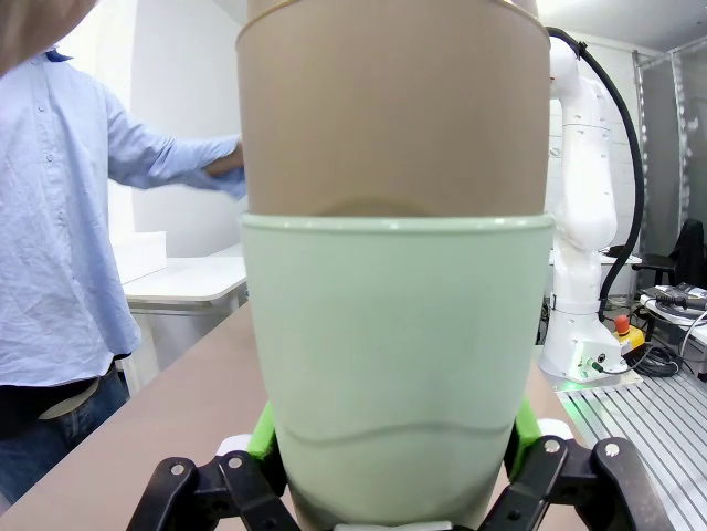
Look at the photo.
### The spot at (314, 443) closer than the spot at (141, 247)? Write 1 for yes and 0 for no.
1

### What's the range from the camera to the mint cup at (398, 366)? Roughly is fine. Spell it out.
seven centimetres

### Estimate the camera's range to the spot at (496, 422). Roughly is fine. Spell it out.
nine centimetres

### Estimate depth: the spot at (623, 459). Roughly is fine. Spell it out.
eight centimetres

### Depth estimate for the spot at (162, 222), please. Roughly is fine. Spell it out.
two hundred centimetres

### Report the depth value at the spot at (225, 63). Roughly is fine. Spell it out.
two hundred seventy-four centimetres

